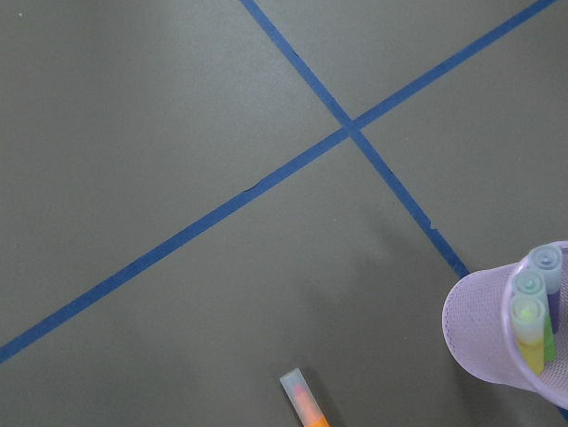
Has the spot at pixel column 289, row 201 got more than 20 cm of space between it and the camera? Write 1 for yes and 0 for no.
1
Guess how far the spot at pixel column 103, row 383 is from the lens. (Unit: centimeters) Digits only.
30.7
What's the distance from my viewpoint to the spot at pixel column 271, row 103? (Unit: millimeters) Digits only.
364
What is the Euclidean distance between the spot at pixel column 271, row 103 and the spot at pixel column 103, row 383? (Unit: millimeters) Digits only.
250
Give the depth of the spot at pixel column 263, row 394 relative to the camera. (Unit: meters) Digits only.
0.307
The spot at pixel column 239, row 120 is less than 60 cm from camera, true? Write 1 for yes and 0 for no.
1
